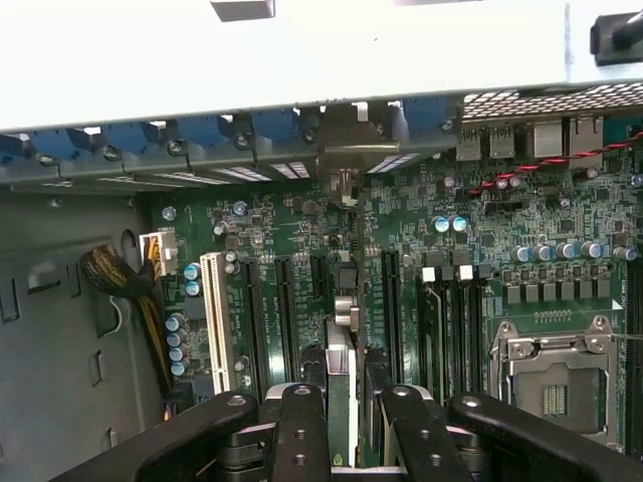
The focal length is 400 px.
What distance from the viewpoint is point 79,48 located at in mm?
75

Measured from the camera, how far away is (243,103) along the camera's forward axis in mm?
77

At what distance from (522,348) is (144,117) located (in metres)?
0.23

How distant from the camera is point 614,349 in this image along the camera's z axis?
23.3 centimetres

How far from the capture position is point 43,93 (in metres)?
0.08

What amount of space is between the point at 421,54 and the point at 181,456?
0.319 feet

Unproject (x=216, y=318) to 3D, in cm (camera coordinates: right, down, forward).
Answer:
(-5.9, 4.1, 22.3)

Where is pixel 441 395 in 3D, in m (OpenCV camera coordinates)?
(0.073, 0.089, 0.236)

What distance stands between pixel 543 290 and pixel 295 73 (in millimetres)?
210

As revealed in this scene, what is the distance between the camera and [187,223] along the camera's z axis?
230 mm

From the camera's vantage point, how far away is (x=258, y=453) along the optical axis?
99 millimetres

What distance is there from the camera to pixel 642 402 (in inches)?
9.28

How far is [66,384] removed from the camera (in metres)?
0.16

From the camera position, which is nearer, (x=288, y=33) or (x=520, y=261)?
(x=288, y=33)

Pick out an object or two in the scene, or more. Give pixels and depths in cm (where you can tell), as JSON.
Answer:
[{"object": "gpu", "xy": [342, 373]}, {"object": "motherboard", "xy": [452, 291], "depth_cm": 22.8}]

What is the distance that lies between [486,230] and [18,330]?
22.4 cm

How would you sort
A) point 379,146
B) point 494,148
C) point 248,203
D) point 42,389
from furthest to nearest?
point 248,203 > point 494,148 > point 42,389 > point 379,146

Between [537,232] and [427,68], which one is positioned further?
[537,232]
